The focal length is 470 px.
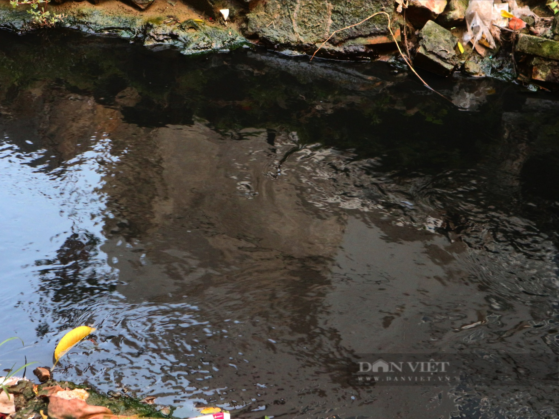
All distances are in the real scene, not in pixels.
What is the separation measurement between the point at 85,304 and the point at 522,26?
17.8 ft

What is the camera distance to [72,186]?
3.09 meters

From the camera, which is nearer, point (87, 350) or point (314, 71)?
point (87, 350)

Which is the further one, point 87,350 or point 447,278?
point 447,278

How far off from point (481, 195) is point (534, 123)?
1.57 meters

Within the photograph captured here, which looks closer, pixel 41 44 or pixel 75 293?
pixel 75 293

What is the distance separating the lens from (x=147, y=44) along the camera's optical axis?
18.3 feet

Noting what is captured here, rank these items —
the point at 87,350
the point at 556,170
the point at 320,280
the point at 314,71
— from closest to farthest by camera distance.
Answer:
1. the point at 87,350
2. the point at 320,280
3. the point at 556,170
4. the point at 314,71

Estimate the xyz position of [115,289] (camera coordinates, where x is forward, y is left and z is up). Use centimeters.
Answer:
(235, 83, -40)

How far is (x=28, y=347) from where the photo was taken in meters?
2.03

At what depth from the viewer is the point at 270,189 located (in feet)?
10.4

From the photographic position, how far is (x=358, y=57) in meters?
5.57

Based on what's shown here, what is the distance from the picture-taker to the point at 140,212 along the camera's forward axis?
2885mm

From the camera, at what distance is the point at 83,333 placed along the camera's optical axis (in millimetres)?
2084

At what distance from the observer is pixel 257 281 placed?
245 centimetres

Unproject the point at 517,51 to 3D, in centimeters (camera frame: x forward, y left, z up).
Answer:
(518, -265, 176)

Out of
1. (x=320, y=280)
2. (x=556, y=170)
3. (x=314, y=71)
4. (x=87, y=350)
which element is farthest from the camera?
(x=314, y=71)

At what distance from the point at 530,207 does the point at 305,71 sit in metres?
2.90

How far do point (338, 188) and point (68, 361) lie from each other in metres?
1.97

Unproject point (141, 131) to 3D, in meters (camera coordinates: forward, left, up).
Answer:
(3.72, 1.10, 0.62)

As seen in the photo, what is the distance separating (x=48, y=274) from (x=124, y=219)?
0.56 m

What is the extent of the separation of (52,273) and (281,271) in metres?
1.20

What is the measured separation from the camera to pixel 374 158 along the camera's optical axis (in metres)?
3.55
